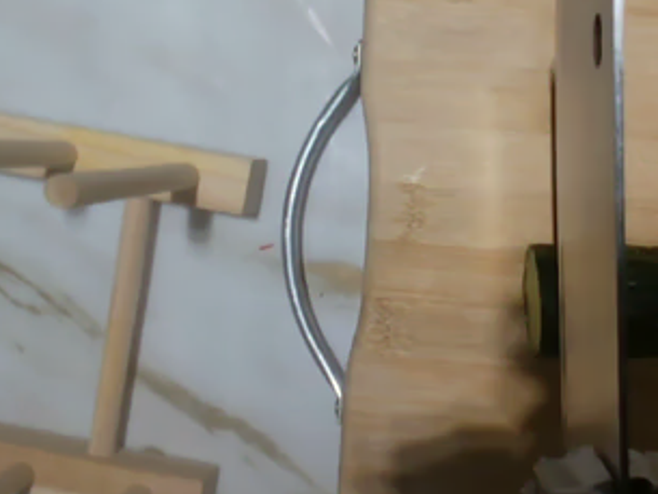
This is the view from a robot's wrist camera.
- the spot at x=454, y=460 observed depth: 33.2 cm
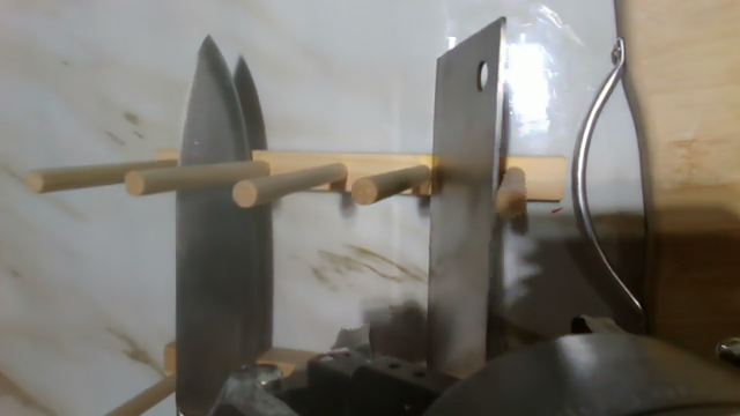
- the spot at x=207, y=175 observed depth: 21.3 cm
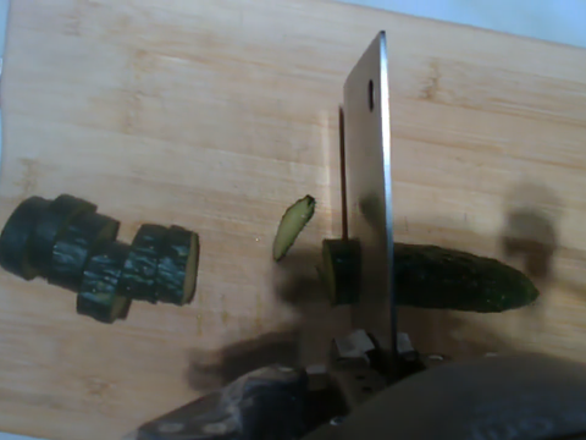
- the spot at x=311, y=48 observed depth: 26.6 cm
